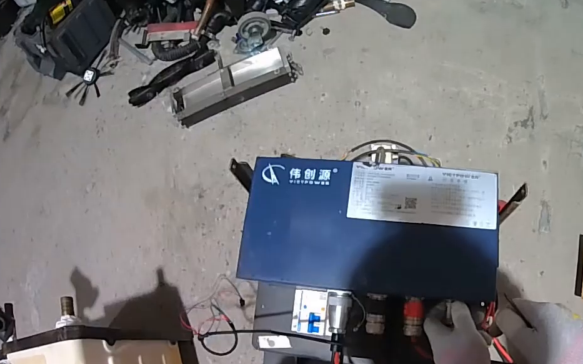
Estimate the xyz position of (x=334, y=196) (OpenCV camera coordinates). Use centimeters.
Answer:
(5.8, 2.0, 51.6)

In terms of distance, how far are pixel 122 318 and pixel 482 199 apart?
2.993ft

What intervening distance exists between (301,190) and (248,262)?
0.400ft

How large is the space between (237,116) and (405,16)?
567 millimetres

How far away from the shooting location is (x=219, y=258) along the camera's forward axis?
0.902 meters

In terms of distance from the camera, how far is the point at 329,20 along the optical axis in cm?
109.4

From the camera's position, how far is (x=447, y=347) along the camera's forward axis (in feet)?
1.277

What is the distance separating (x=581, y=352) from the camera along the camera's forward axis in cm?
24.1

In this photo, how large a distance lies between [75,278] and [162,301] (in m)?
0.347

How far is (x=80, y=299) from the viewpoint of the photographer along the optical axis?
3.260 feet

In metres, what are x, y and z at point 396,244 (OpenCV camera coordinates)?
(0.134, 0.081, 0.476)

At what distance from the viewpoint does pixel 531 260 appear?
28.64 inches

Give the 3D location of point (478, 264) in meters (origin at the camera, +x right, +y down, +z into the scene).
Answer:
(0.240, 0.106, 0.448)

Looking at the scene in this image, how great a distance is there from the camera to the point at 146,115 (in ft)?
3.806

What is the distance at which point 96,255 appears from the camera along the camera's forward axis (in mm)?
1020

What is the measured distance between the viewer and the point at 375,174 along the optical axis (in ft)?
1.679

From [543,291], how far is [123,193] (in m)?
1.145
